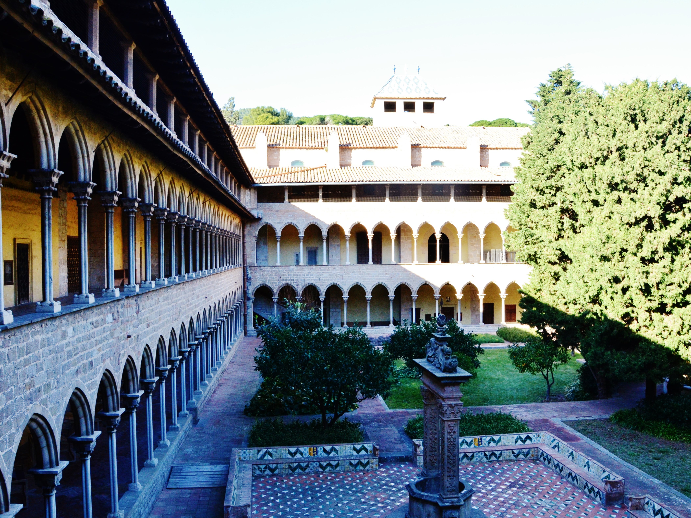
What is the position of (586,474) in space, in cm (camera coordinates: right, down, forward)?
(486, 435, 1153)

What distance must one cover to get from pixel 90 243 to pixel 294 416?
732cm

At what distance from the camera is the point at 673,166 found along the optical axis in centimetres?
1483

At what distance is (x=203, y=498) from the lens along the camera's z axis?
1107 centimetres

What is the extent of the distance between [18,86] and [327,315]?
28.4 meters

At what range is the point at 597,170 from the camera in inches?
644

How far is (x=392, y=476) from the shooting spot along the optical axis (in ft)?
40.0

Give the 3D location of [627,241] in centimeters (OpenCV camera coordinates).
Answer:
(758, -48, 1537)

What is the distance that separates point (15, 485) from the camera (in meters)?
10.5

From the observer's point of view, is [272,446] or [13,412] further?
[272,446]

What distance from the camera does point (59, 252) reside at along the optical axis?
412 inches

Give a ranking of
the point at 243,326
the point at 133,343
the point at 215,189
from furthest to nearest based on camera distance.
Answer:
the point at 243,326 → the point at 215,189 → the point at 133,343

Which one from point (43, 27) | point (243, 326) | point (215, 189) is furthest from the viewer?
point (243, 326)

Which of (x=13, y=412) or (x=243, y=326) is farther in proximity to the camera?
(x=243, y=326)

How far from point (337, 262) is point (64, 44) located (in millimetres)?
28612

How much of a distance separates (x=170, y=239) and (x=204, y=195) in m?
2.37

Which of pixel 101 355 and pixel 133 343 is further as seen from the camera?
pixel 133 343

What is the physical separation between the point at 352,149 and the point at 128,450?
2470cm

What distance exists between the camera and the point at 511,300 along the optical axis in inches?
1346

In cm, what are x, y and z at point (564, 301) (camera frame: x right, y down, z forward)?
(717, 141, 1870)

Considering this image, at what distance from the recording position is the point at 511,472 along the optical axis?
1248cm

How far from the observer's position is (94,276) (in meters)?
12.7

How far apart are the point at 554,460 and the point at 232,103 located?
69.1 meters
